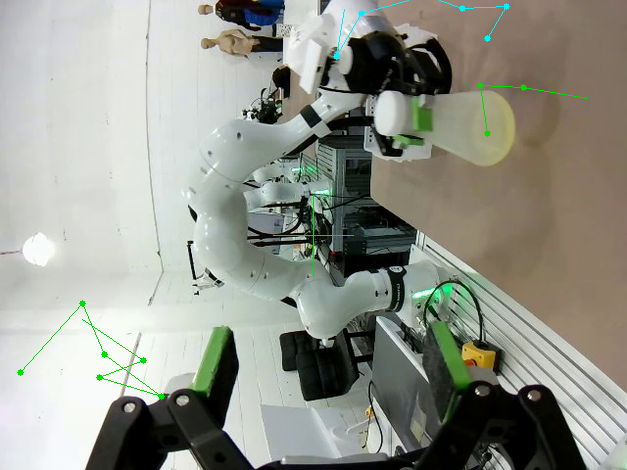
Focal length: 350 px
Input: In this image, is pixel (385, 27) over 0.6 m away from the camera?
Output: no
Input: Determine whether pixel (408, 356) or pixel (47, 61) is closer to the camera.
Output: pixel (408, 356)
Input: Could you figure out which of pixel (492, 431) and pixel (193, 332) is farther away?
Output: pixel (193, 332)
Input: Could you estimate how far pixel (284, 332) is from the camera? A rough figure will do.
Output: 4.0 m
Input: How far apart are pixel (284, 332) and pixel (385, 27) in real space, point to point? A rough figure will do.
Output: 3.9 m
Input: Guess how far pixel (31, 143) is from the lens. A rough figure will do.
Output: 3.4 m
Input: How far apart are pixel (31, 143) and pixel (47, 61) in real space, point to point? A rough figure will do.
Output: 1.1 m
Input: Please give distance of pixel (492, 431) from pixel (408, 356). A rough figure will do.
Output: 1.0 m
